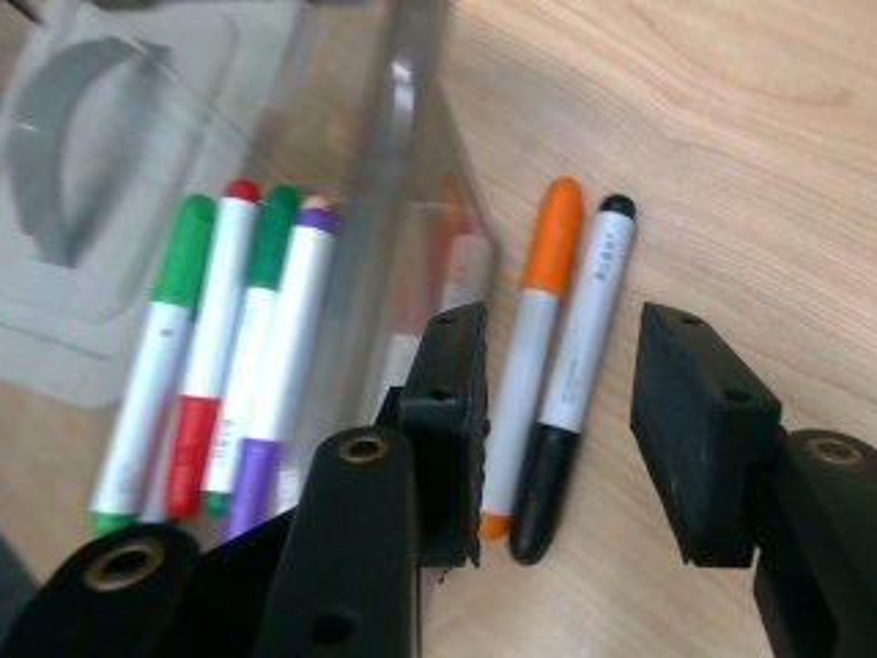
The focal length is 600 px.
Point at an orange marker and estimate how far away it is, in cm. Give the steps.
Position in the image: (557, 223)
Endpoints: (487, 539), (568, 178)
Apparent size = sqrt((568 - 487)**2 + (539 - 178)**2) = 370 px
Actual size ~ 13.5 cm
Depth = focal length * actual size / apparent size = 600 * 13.5 / 370 = 21.9 cm
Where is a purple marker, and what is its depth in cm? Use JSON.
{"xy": [313, 231], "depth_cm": 22.7}
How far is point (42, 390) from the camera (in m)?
0.274
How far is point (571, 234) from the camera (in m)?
0.224
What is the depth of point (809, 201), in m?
0.218
